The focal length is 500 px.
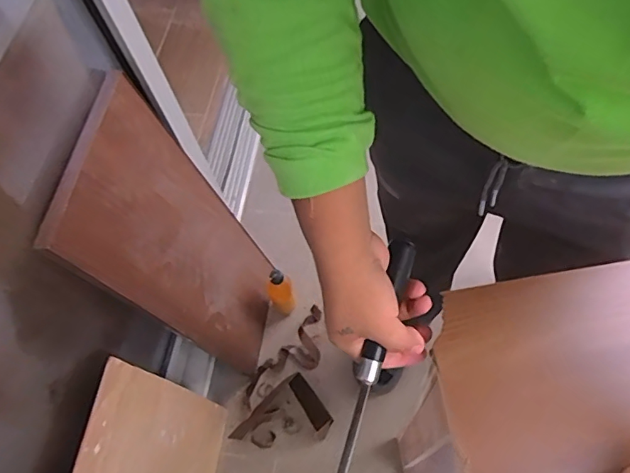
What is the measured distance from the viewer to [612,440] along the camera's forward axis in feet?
1.210

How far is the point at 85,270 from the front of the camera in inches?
25.30

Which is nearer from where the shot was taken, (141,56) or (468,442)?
(468,442)

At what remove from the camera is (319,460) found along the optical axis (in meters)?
1.007

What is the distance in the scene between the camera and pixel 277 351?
111.6 cm

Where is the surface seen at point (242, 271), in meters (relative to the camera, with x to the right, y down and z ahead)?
(-0.140, 0.071, 0.994)

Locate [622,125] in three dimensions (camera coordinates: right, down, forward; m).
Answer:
(0.155, -0.056, 0.240)

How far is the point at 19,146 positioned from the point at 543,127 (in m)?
0.541

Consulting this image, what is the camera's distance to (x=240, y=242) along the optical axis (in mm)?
984

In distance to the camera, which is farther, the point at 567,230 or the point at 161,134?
the point at 161,134

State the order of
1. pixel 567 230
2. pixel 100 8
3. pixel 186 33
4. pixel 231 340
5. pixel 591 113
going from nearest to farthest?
pixel 591 113, pixel 567 230, pixel 100 8, pixel 231 340, pixel 186 33

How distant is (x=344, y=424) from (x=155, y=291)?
511 millimetres

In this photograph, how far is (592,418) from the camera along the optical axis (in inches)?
14.93

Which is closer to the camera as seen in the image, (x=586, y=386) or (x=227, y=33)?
(x=227, y=33)

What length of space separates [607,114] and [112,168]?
0.591 metres

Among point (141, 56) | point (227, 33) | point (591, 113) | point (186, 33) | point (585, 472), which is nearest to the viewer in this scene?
point (591, 113)

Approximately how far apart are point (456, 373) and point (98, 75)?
57.3 centimetres

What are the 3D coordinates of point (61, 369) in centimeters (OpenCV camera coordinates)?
(-53.1, 28.3, 109.8)

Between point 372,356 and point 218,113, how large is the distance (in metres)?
1.025

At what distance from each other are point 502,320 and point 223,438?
30.51 inches

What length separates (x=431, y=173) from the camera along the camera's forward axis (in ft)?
1.898

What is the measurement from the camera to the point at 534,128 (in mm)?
294

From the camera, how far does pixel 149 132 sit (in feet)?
2.432
